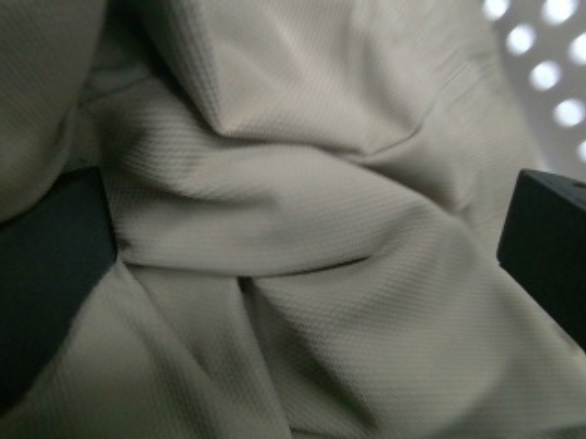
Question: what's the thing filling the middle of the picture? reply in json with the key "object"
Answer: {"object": "crumpled beige fabric"}

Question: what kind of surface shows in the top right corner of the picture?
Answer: it's a pale, greyish surface with rows of bright round holes in it.

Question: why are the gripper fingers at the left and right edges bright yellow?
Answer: they aren't yellow, the gripper fingers are black or very dark.

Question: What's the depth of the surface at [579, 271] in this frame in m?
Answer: 0.079 m

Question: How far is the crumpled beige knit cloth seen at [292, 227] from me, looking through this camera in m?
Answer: 0.080 m

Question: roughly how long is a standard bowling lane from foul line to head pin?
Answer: about 18 metres (60 feet)

